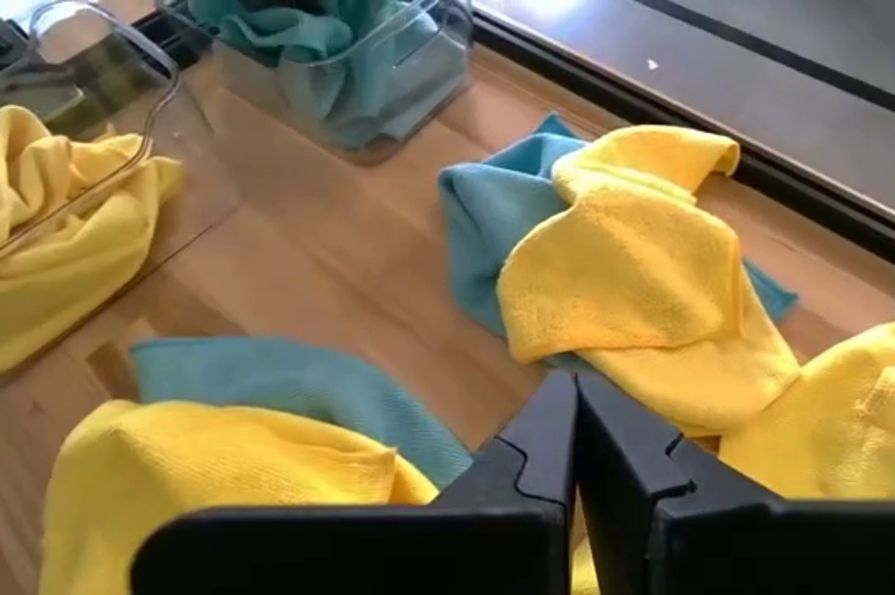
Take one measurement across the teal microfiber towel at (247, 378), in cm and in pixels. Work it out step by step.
Physical size ≈ 20.4 cm
Edge pixels: (134, 346), (456, 438)
Size in pixels = √((456 - 134)² + (438 - 346)²) = 335 px
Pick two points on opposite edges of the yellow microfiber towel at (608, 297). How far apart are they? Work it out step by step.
Physical size ≈ 14.1 cm
Edge pixels: (506, 326), (738, 262)
Size in pixels = √((738 - 506)² + (326 - 262)²) = 241 px
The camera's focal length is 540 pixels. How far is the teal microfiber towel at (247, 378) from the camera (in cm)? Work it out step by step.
Distance = focal length · physical size / size in pixels = 540 · 20.4 / 335 = 32.9 cm
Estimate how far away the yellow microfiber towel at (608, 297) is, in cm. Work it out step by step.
Distance = focal length · physical size / size in pixels = 540 · 14.1 / 241 = 31.6 cm
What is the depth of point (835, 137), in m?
1.558
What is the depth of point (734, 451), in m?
0.295
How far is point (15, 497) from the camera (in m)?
0.323
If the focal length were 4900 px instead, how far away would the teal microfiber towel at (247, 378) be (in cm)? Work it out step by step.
Distance = focal length · physical size / size in pixels = 4900 · 20.4 / 335 = 298.4 cm
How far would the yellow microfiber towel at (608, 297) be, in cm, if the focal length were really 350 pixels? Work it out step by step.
Distance = focal length · physical size / size in pixels = 350 · 14.1 / 241 = 20.5 cm
